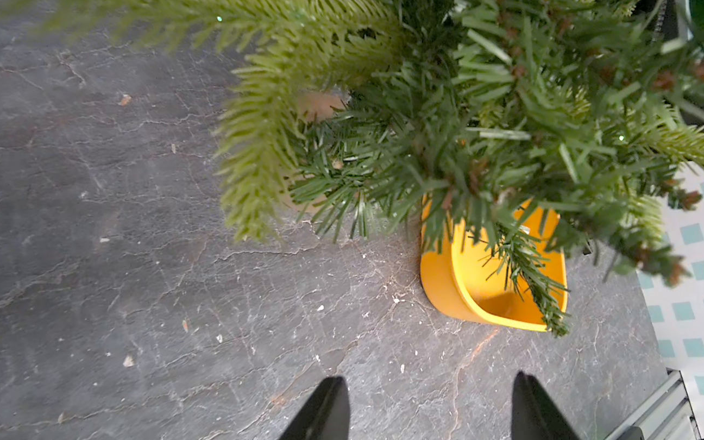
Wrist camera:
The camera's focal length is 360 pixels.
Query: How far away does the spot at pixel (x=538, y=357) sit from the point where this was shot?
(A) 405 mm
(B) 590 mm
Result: (A)
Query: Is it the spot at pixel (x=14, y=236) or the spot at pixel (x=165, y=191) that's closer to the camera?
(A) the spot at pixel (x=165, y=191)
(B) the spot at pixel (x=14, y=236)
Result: (B)
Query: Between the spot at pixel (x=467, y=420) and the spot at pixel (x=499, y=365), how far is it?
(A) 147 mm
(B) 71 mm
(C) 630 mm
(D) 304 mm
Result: (B)
